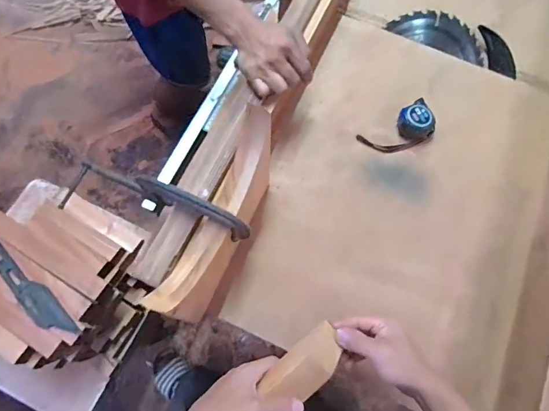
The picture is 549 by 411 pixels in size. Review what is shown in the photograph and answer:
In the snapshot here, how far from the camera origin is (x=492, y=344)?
0.600 meters

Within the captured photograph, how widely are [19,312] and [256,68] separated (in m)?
0.670

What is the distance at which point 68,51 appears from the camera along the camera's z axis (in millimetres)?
1966

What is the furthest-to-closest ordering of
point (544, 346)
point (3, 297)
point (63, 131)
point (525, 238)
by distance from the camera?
1. point (63, 131)
2. point (3, 297)
3. point (525, 238)
4. point (544, 346)

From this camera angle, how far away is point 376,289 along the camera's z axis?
0.637 m

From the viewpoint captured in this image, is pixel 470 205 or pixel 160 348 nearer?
pixel 470 205

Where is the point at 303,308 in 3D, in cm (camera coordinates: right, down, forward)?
(4.4, 15.8, 61.1)

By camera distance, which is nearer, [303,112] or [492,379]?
[492,379]

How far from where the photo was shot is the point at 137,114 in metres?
1.790

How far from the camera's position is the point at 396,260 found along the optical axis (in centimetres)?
66.3

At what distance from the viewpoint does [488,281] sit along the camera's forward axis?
2.115 ft

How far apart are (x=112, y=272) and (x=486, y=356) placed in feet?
2.398

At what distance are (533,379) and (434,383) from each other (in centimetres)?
17.5

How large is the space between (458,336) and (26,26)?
238.1cm

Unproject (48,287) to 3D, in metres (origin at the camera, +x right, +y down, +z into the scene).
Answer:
(-0.458, 0.166, 0.803)

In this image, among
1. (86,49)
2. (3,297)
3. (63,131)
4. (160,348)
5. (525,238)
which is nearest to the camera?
(525,238)

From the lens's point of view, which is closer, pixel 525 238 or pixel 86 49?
pixel 525 238

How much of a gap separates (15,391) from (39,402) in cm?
7.1

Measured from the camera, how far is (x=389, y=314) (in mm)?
618

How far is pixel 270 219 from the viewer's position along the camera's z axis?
65.2cm

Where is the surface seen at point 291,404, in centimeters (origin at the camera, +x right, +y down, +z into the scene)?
(1.9, 23.2, 46.1)

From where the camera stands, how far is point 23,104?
185.1 centimetres

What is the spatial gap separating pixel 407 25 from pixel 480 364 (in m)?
0.653
